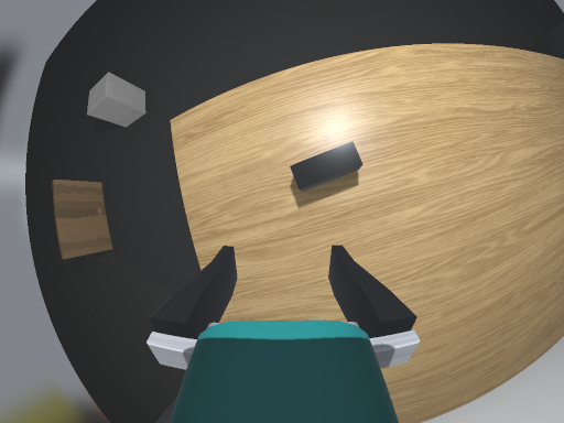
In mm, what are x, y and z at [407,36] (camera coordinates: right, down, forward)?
(722, -1008, 858)

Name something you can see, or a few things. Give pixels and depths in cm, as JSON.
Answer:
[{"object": "block", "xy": [326, 166], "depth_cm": 31.9}]

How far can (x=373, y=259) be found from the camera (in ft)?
1.189

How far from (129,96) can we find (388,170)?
1.508m

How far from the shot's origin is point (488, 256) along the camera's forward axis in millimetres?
309

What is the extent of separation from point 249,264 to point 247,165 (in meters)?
0.186

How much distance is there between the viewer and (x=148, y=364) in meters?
1.327

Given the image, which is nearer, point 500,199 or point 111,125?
point 500,199

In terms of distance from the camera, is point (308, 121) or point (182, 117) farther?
point (182, 117)

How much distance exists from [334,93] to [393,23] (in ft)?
3.847

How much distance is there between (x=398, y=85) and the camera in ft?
1.108

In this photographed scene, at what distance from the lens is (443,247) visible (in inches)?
13.12

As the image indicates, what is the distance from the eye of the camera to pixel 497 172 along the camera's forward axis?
0.298 metres

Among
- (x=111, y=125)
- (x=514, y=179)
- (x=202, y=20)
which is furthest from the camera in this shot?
(x=111, y=125)

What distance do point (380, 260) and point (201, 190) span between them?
0.366 m

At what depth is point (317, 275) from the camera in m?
0.384

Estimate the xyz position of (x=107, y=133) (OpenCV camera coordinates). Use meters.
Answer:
(-1.387, -0.617, 1.310)

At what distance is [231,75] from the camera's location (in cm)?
107.5
